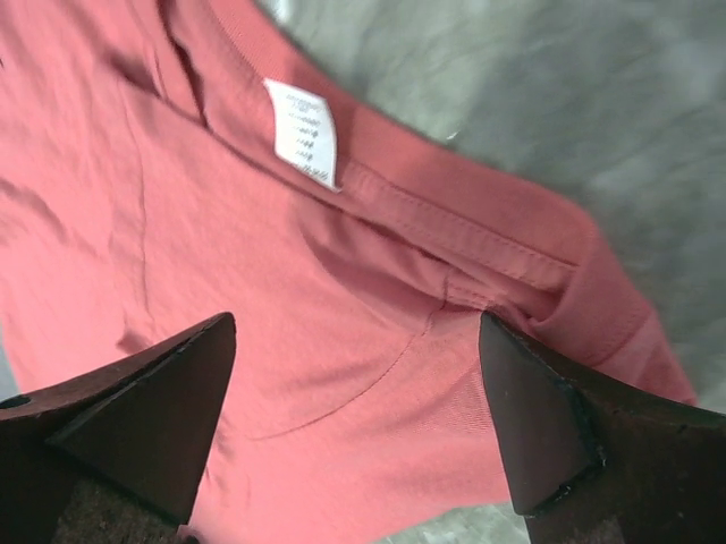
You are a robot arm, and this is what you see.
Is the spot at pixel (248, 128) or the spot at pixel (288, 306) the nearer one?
the spot at pixel (248, 128)
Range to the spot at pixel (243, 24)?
14.8 cm
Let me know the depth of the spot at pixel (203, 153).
18.6 cm
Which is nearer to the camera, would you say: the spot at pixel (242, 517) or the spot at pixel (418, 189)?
the spot at pixel (418, 189)
